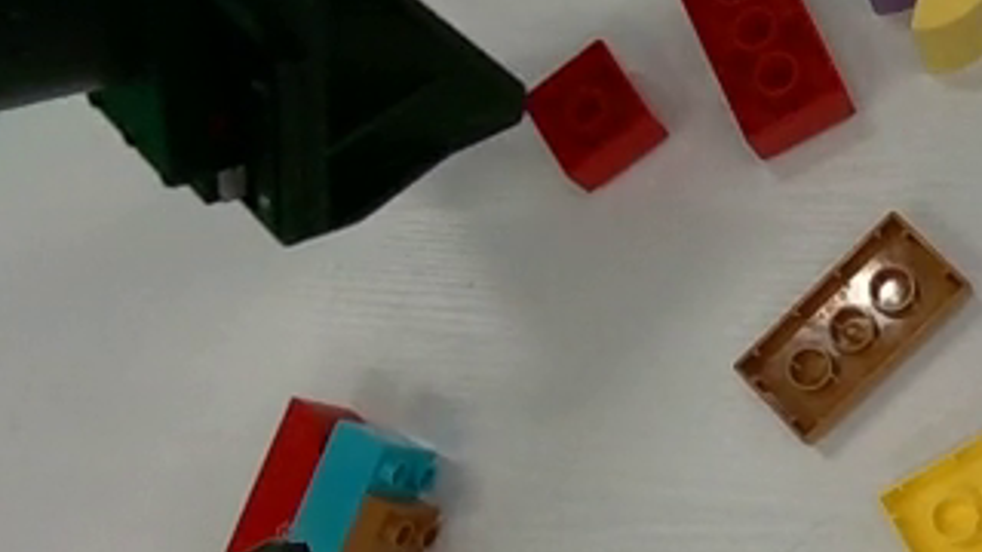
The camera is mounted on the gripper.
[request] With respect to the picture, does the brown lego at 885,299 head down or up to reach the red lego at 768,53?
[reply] up
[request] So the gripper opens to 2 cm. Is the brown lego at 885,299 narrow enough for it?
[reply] nope
